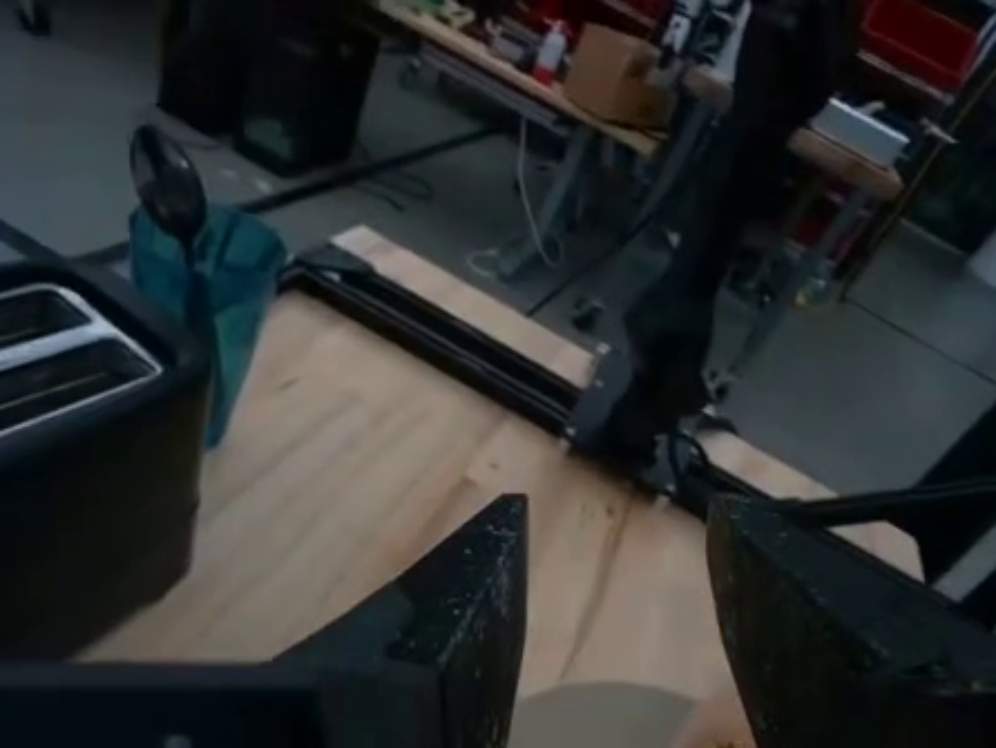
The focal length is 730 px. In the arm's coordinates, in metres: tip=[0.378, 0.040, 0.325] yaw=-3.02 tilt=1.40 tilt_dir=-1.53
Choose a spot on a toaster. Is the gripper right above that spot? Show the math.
Toaster: pixel (3, 449)
Where the gripper would land: below the picture
Error right in the picture ≈ -0.171 m
Error up in the picture ≈ 0.141 m
Picture right, in the arm's axes = (cos(yaw), sin(yaw)) = (cos(-3.02), sin(-3.02)) = (-0.993, -0.121)
Picture up, in the arm's axes = (-sin(yaw), cos(yaw)) = (0.121, -0.993)
Move = error right · picture right + error up · picture up = -0.171 · (-0.993, -0.121) + 0.141 · (0.121, -0.993) = (0.187, -0.119) m
New position = tip + move = (0.378, 0.040) + (0.187, -0.119) = (0.565, -0.079) m
Distance to move = √(0.187² + (-0.119)²) = 0.222 m
Lined up (within 0.02 m)? 0.222 ≥ 0.02, so no
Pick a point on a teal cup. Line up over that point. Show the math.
Teal cup: pixel (215, 291)
Where the gripper would land: below the picture
Error right in the picture ≈ -0.177 m
Error up in the picture ≈ 0.360 m
Picture right, in the arm's axes = (cos(yaw), sin(yaw)) = (cos(-3.02), sin(-3.02)) = (-0.993, -0.121)
Picture up, in the arm's axes = (-sin(yaw), cos(yaw)) = (0.121, -0.993)
Move = error right · picture right + error up · picture up = -0.177 · (-0.993, -0.121) + 0.360 · (0.121, -0.993) = (0.219, -0.336) m
New position = tip + move = (0.378, 0.040) + (0.219, -0.336) = (0.597, -0.296) m
Distance to move = √(0.219² + (-0.336)²) = 0.401 m
Already lined up (within 0.02 m)? 0.401 ≥ 0.02, so no
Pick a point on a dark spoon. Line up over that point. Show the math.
Dark spoon: pixel (168, 181)
Where the gripper would land: below the picture
Error right in the picture ≈ -0.217 m
Error up in the picture ≈ 0.361 m
Picture right, in the arm's axes = (cos(yaw), sin(yaw)) = (cos(-3.02), sin(-3.02)) = (-0.993, -0.121)
Picture up, in the arm's axes = (-sin(yaw), cos(yaw)) = (0.121, -0.993)
Move = error right · picture right + error up · picture up = -0.217 · (-0.993, -0.121) + 0.361 · (0.121, -0.993) = (0.259, -0.332) m
New position = tip + move = (0.378, 0.040) + (0.259, -0.332) = (0.637, -0.292) m
Distance to move = √(0.259² + (-0.332)²) = 0.421 m
Already lined up (within 0.02 m)? 0.421 ≥ 0.02, so no
